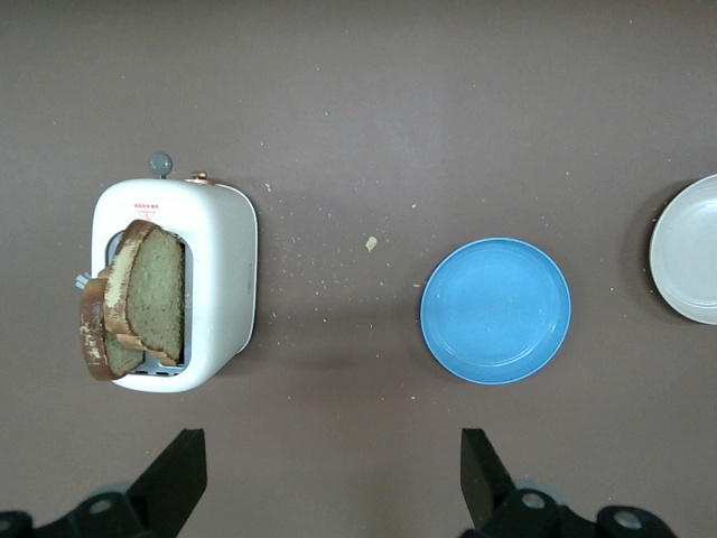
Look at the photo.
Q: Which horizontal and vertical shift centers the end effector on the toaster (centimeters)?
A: left 14.6 and up 9.9
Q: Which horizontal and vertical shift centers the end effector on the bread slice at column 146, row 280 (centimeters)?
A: left 18.0 and up 3.7
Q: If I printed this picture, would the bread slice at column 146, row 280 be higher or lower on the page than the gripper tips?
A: Higher.
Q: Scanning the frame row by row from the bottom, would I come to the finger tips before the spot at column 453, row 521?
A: No.
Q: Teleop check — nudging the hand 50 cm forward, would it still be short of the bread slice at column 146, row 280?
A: No.
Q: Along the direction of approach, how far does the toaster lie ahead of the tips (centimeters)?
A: 28.2
